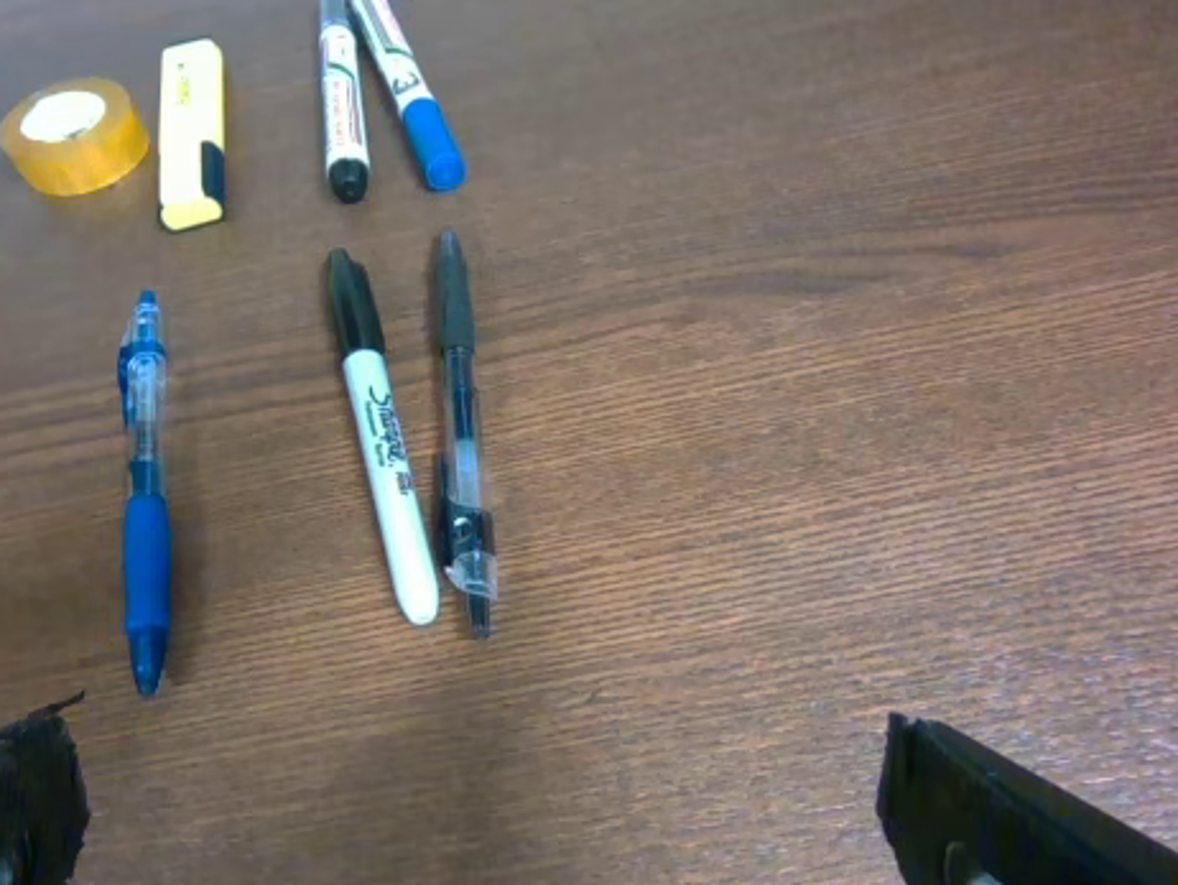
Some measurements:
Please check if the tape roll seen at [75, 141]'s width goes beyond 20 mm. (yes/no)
yes
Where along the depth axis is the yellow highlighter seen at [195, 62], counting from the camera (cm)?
34.9
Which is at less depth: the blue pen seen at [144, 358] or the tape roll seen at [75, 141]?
blue pen
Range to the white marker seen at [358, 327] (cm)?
25.6
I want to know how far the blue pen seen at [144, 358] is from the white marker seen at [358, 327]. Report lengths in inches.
2.8
